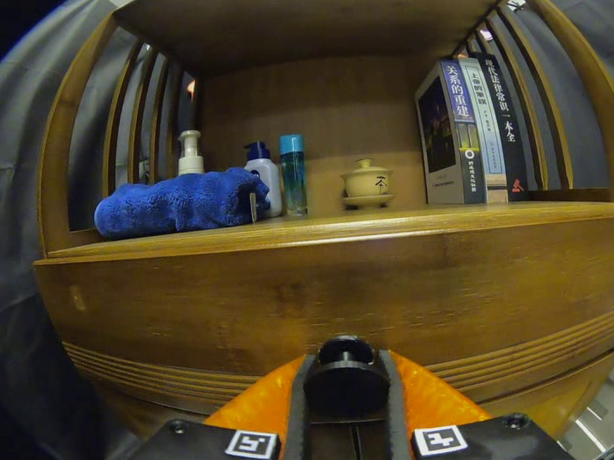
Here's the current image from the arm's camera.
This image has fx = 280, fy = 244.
closest between the surface at (484,139) and the surface at (377,182):
The surface at (484,139)
estimated depth of the surface at (461,143):
0.30 meters
the surface at (564,143) camera depth:
0.20 meters
the surface at (329,115) to the surface at (484,139) dist:
0.31 meters
the surface at (329,115) z distance from camera:
0.50 meters
